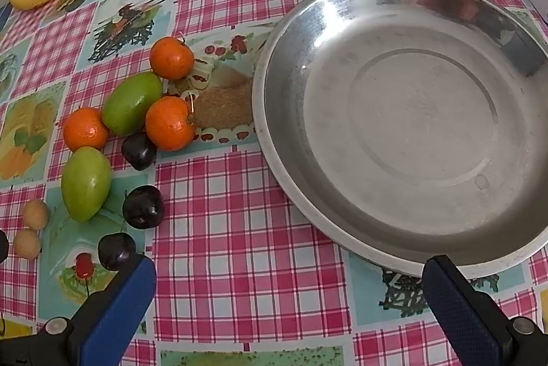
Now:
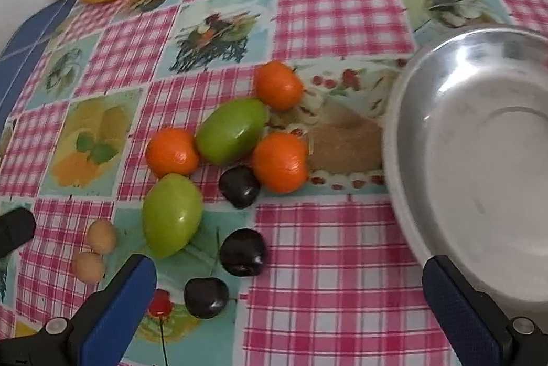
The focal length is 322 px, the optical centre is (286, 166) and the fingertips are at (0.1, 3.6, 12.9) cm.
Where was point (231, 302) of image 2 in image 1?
[138, 254]
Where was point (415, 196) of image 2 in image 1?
[289, 141]
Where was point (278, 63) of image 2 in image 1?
[169, 38]
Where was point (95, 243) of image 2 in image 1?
[29, 221]
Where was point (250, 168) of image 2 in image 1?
[145, 133]
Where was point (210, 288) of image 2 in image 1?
[118, 242]
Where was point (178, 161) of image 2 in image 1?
[88, 136]
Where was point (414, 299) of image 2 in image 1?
[301, 236]
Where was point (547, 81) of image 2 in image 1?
[438, 21]
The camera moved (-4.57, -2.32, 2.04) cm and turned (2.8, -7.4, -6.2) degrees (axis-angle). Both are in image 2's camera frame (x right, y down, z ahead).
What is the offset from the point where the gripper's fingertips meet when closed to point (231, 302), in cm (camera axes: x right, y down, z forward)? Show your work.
Same point in image 1: (138, 254)
Lens distortion: too large to triangulate
Depth by eye ~ 18.2 cm
Right of the camera ~ -3.4 cm
Down from the camera ~ 8.3 cm
Offset = (right, down, depth) - fingertips = (-3.4, 8.3, 18.2) - (0.1, 3.6, 12.9) = (-3.5, 4.7, 5.3) cm
Between the fingers? no
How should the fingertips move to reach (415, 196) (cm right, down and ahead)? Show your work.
Same point in image 1: (289, 141)
Lens distortion: too large to triangulate
Depth by eye ~ 17.5 cm
Right of the camera ~ 7.4 cm
Down from the camera ~ 1.8 cm
Offset = (right, down, depth) - fingertips = (7.4, 1.8, 17.5) - (0.1, 3.6, 12.9) = (7.3, -1.8, 4.6) cm
Between the fingers? no
